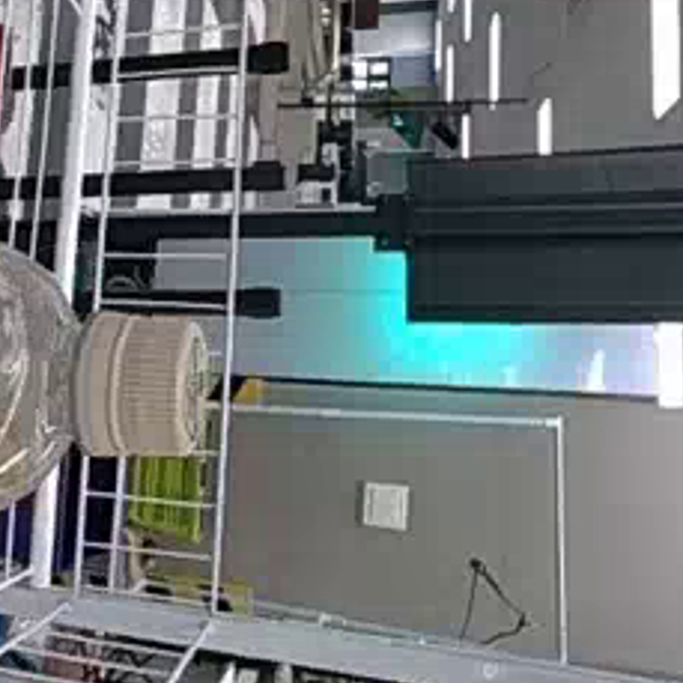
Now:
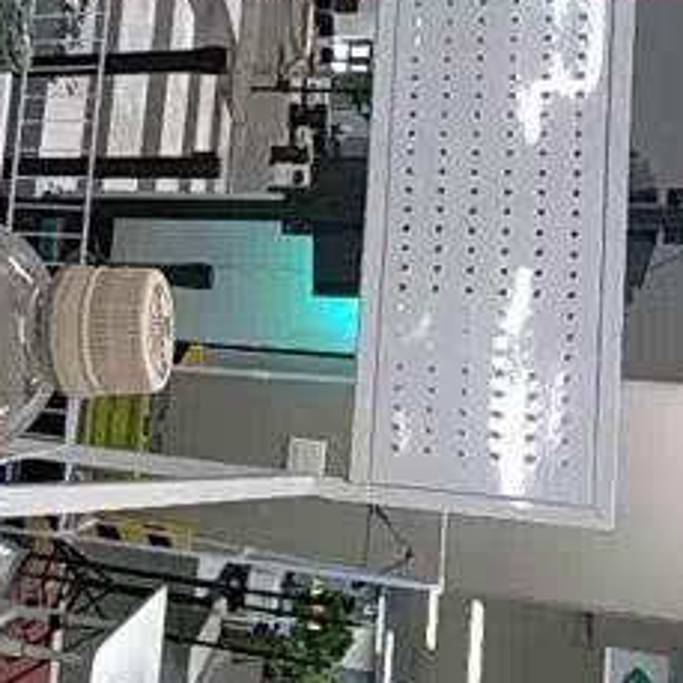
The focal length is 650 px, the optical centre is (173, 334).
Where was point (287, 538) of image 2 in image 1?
[370, 598]
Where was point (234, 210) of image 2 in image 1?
[307, 224]
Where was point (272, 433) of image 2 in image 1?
[345, 479]
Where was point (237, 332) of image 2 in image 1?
[299, 364]
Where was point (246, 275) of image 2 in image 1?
[306, 300]
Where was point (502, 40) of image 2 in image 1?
out of view
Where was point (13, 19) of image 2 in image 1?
out of view
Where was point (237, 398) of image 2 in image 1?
[301, 438]
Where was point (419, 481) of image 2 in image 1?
out of view
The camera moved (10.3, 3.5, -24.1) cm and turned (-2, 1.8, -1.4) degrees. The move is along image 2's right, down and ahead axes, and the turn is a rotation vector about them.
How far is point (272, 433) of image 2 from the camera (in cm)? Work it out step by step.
Match in image 1: (345, 479)
Lens distortion: small
Corrected for the turn = (345, 479) rotated by (2, -1.8, 1.4) degrees = (319, 458)
Disparity in x = 319 - 272 = 47 px
Pixels from centre = 319 - 173 = 146 px
Depth = (focal length · move right - pixels from centre · move ahead) / disparity = (650 · 10.3 - 146 · (-24.1)) / 47 = (6695 - (-3518.6)) / 47 = 10213.6 / 47 = 217.3 cm
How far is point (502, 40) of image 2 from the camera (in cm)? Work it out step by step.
Match in image 1: out of view, so can't triangulate
Depth by eye ≈ 52.5 cm
